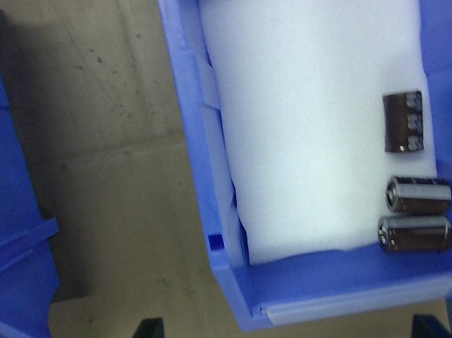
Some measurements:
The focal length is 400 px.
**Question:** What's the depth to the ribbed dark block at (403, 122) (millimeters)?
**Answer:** 315 millimeters

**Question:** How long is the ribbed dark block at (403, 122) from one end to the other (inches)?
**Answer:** 1.8 inches

